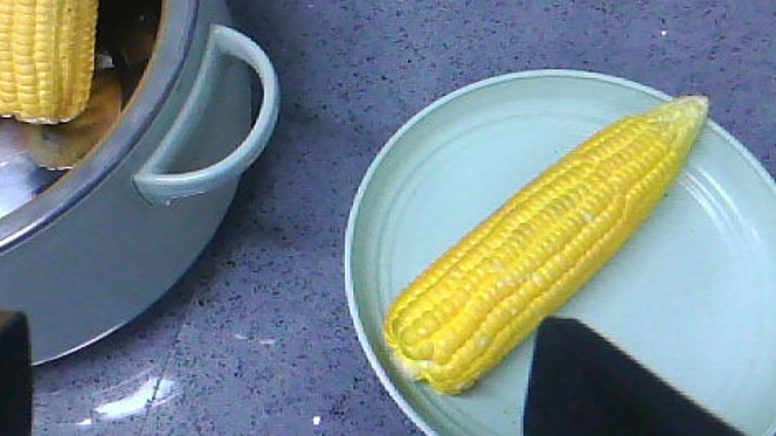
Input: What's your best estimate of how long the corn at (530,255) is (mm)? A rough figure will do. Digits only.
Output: 184
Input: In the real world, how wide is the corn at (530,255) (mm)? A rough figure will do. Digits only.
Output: 45
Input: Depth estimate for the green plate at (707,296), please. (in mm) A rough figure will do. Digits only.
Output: 368
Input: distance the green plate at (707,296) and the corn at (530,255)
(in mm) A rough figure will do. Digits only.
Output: 93
